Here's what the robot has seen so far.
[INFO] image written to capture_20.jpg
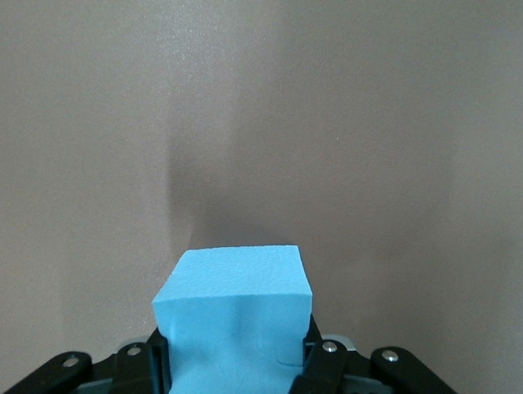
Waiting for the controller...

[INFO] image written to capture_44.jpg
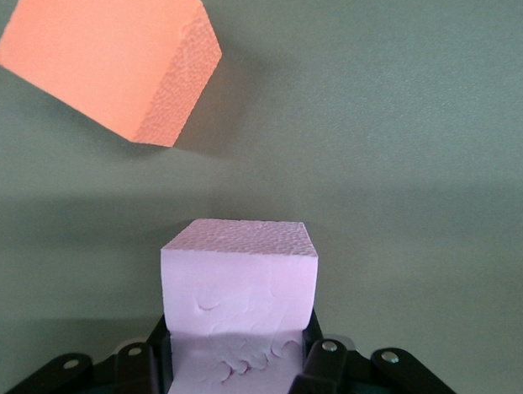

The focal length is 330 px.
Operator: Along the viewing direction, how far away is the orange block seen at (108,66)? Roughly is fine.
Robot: 0.12 meters
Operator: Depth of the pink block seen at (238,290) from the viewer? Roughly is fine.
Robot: 0.12 meters
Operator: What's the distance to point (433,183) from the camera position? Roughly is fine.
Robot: 0.19 meters
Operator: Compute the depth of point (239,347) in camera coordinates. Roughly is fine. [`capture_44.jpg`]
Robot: 0.13 meters
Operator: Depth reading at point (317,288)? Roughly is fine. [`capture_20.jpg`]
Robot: 0.18 meters
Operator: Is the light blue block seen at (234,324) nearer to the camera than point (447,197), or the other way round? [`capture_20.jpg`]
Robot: the light blue block seen at (234,324)
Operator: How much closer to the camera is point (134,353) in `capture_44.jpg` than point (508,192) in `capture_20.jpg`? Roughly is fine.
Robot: 0.06 meters
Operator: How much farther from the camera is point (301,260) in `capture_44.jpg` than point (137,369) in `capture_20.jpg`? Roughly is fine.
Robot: 0.02 meters
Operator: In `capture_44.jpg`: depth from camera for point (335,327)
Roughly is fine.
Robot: 0.20 meters
